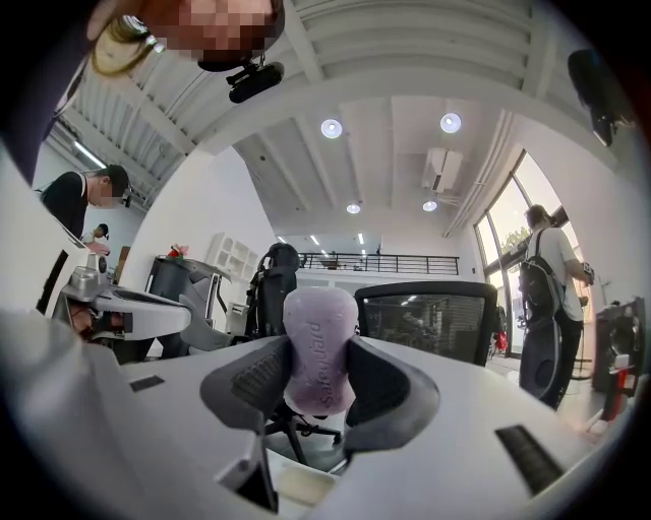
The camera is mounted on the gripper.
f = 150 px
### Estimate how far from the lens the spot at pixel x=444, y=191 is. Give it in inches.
Maybe 163.7 in.

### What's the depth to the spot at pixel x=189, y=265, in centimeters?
Its depth is about 100.2 cm.

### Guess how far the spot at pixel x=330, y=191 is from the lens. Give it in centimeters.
The spot at pixel x=330, y=191 sits about 584.2 cm away.

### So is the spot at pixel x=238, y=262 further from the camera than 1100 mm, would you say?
yep

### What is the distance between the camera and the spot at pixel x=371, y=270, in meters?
Estimated at 5.521 m.

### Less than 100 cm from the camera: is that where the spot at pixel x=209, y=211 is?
nope

